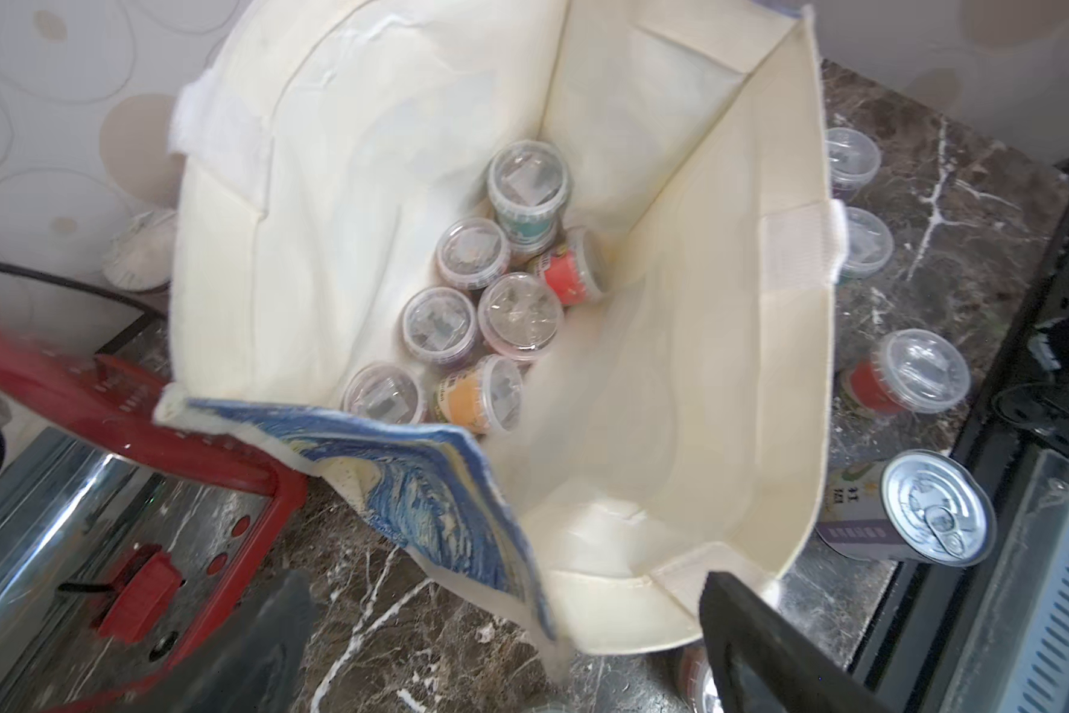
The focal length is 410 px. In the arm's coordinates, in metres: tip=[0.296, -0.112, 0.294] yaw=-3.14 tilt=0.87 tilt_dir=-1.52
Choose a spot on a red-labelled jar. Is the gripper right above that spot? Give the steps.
Red-labelled jar: pixel (911, 375)
Spot straight below the gripper: (513, 576)
Offset right in the picture ≈ 0.335 m
Offset up in the picture ≈ 0.133 m
Picture right, in the arm's axes = (cos(yaw), sin(yaw)) = (cos(-3.14), sin(-3.14)) = (-1.000, -0.002)
Picture up, in the arm's axes = (-sin(yaw), cos(yaw)) = (0.002, -1.000)
Move = offset right × picture right + offset up × picture up = 0.335 × (-1.000, -0.002) + 0.133 × (0.002, -1.000) = (-0.335, -0.134) m
Target = tip + move = (0.296, -0.112) + (-0.335, -0.134) = (-0.039, -0.246) m
Distance to move = √((-0.335)² + (-0.134)²) = 0.361 m
Lined up (within 0.02 m)? 0.361 ≥ 0.02, so no
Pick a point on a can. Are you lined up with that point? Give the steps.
Can: pixel (907, 509)
Spot straight below the gripper: (513, 576)
Offset right in the picture ≈ 0.279 m
Offset up in the picture ≈ 0.031 m
Picture right, in the arm's axes = (cos(yaw), sin(yaw)) = (cos(-3.14), sin(-3.14)) = (-1.000, -0.002)
Picture up, in the arm's axes = (-sin(yaw), cos(yaw)) = (0.002, -1.000)
Move = offset right × picture right + offset up × picture up = 0.279 × (-1.000, -0.002) + 0.031 × (0.002, -1.000) = (-0.279, -0.032) m
Target = tip + move = (0.296, -0.112) + (-0.279, -0.032) = (0.017, -0.144) m
Distance to move = √((-0.279)² + (-0.032)²) = 0.281 m
Lined up (within 0.02 m)? 0.281 ≥ 0.02, so no
